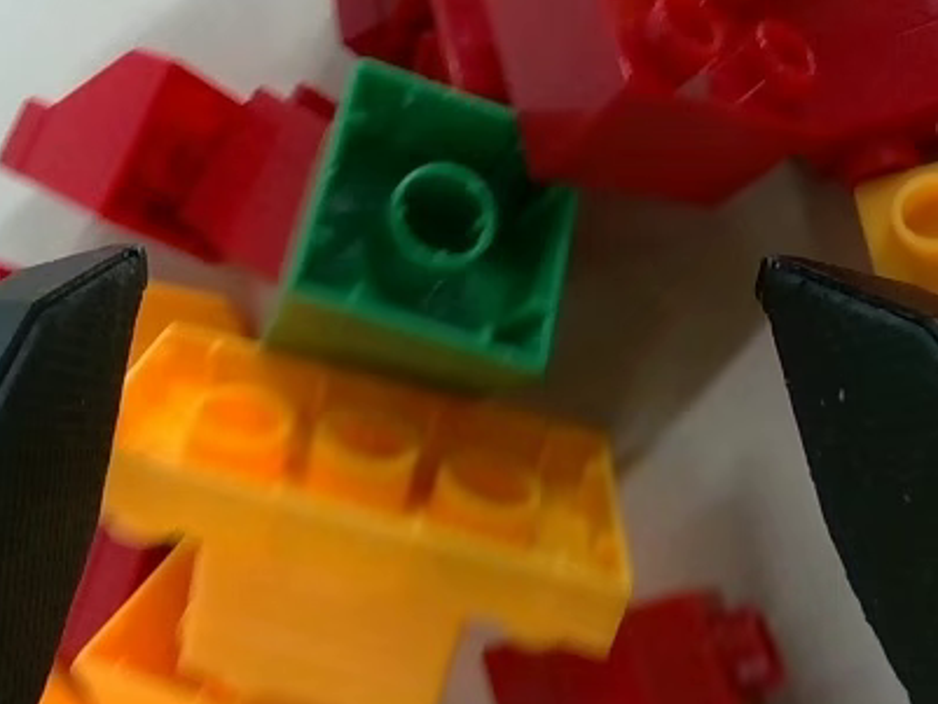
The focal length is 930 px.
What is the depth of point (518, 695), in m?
0.109
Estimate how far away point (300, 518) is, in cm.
9.9
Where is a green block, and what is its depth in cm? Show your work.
Position in the image: (429, 260)
Edge pixels: (399, 372), (483, 102)
Size in pixels = √((483 − 399)² + (372 − 102)²) = 283 px
Real size ≈ 3.3 cm
Distance = focal length × real size ÷ size in pixels = 930 × 3.3 ÷ 283 = 10.8 cm
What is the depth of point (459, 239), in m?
0.107
